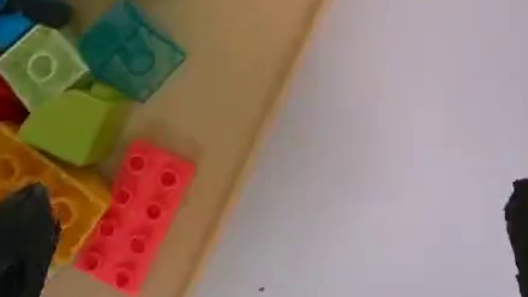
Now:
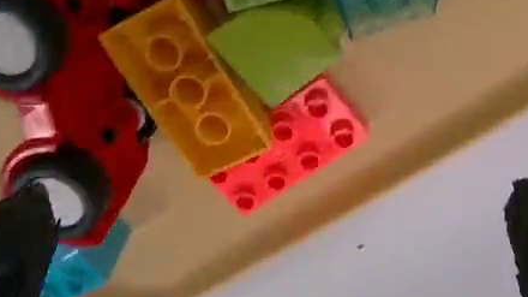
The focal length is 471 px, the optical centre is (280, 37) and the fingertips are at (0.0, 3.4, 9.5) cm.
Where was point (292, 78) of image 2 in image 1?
[86, 137]
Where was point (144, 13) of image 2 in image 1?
out of view
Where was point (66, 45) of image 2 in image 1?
out of view
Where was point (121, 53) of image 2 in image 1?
out of view
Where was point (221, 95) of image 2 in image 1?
[56, 183]
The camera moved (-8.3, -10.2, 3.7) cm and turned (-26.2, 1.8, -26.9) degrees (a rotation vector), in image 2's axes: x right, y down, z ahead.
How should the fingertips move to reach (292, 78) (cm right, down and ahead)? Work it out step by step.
In image 1: (86, 137)
Lens distortion: small
Without the rotation = (86, 137) rotated by (26.2, -1.8, 26.9) degrees = (84, -186)
Parallax in y = -186 - 78 = -264 px
Pixels from centre = -186 - 37 = -223 px
Depth = (focal length × move down - pixels from centre × move ahead) / parallax = (471 × (-10.2) - (-223) × 3.7) / (-264) = (-4804.2 - (-825.1)) / (-264) = -3979.1 / (-264) = 15.1 cm
Right of the camera = (x - centre x) × depth / focal length = (292 - 280) × 15.1 / 471 = 0.4 cm
Down from the camera = (y - centre y) × depth / focal length = (78 - 37) × 15.1 / 471 = 1.3 cm
Offset = (right, down, depth) - fingertips = (0.4, 1.3, 15.1) - (0.0, 3.4, 9.5) = (0.4, -2.1, 5.6) cm
Between the fingers? no
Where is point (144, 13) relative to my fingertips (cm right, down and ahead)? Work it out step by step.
In image 1: out of view, so can't triangulate
Depth by eye ≈ 15.3 cm
Right of the camera = (x - centre x) × depth / focal length = (144 - 280) × 15.3 / 471 = -4.4 cm
Down from the camera = (y - centre y) × depth / focal length = (13 - 37) × 15.3 / 471 = -0.8 cm
Offset = (right, down, depth) - fingertips = (-4.4, -0.8, 15.3) - (0.0, 3.4, 9.5) = (-4.4, -4.2, 5.8) cm
Between the fingers? no
